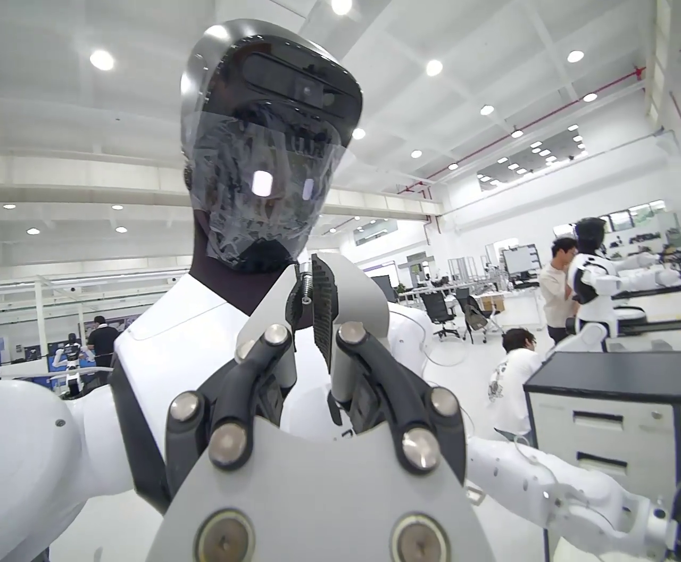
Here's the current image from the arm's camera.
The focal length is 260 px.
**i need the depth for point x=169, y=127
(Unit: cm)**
That's 368.7 centimetres.

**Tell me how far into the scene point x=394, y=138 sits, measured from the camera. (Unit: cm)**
I'd say 486.0 centimetres.

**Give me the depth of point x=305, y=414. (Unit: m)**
It's about 0.209 metres away.

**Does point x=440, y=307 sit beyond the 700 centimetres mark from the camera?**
No

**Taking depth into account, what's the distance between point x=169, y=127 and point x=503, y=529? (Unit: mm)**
I get 5247 millimetres.

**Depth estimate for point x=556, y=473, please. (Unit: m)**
Roughly 0.327 metres from the viewpoint.

